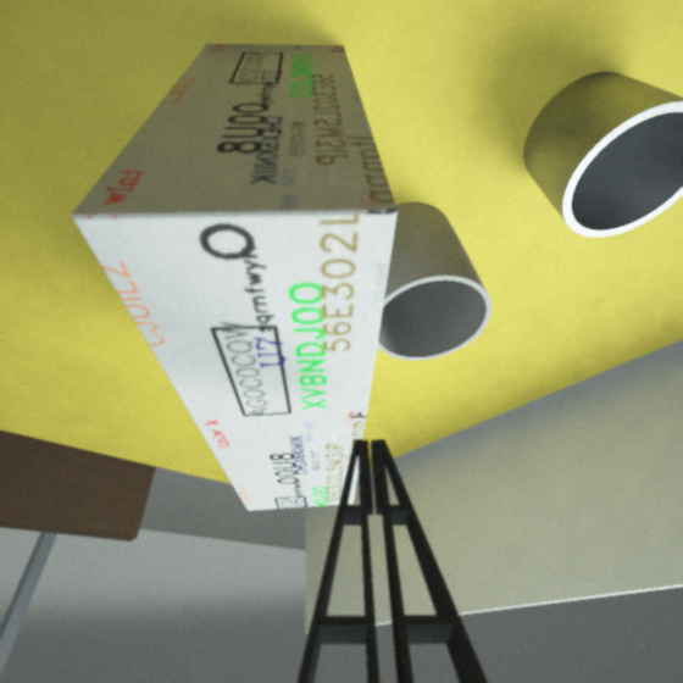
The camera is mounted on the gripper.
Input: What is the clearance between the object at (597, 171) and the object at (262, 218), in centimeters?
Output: 13
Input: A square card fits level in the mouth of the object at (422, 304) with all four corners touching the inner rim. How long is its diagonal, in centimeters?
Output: 8
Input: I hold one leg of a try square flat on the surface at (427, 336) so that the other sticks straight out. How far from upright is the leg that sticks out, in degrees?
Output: 90
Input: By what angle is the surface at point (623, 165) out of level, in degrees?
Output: 87
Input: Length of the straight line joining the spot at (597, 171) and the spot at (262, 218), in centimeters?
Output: 30
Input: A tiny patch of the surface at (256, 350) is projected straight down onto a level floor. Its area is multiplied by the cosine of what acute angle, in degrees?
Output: 0
